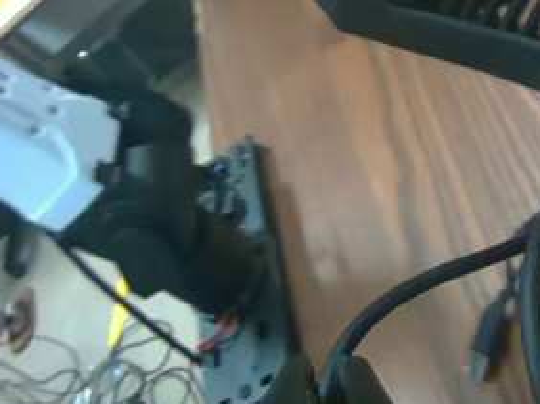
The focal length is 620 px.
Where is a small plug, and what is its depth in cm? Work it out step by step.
Pixel: (496, 320)
Endpoints: (477, 380), (503, 290)
Span in the image = √((503 − 477)² + (380 − 290)²) = 94 px
Actual span ≈ 5.1 cm
Depth = focal length × actual span / span in the image = 620 × 5.1 / 94 = 33.6 cm
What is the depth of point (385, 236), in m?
0.420
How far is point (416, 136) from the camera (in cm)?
45.3
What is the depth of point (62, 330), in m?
2.079
